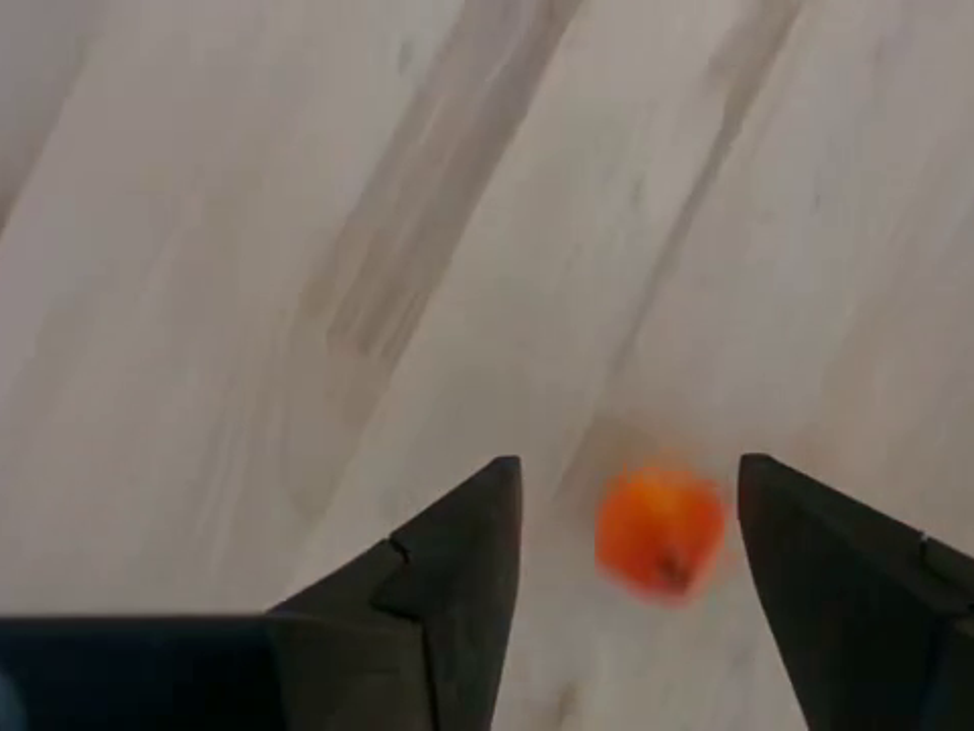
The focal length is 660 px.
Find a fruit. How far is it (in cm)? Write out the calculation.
Pixel: (658, 533)
Edges: (595, 517), (720, 545)
Size in pixels = √((720 − 595)² + (545 − 517)²) = 128 px
Physical size ≈ 2.8 cm
Distance from the camera = focal length × physical size ÷ size in pixels = 660 × 2.8 ÷ 128 = 14.4 cm
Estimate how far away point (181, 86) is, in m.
0.149
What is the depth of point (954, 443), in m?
0.165
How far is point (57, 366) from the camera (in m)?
0.150
